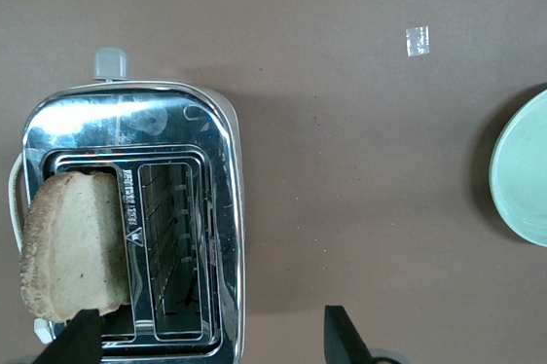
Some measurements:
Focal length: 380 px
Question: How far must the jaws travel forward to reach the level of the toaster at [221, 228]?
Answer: Roughly 4.2 inches ahead of the tips.

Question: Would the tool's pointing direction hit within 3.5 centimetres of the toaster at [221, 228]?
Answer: Yep

